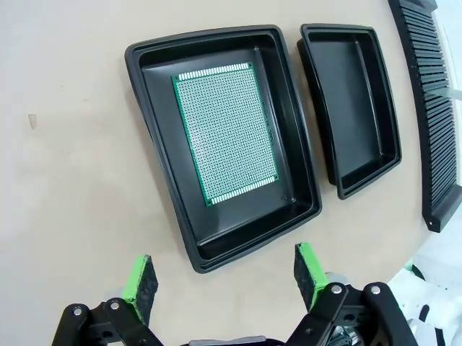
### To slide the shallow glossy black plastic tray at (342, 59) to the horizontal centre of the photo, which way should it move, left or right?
Left

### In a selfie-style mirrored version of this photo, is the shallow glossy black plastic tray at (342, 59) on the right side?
No

